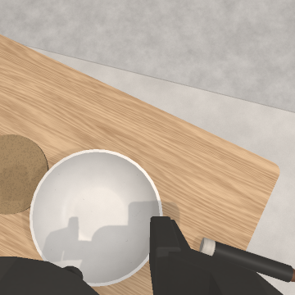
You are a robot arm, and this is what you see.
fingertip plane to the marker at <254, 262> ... 173mm
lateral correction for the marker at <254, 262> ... Right
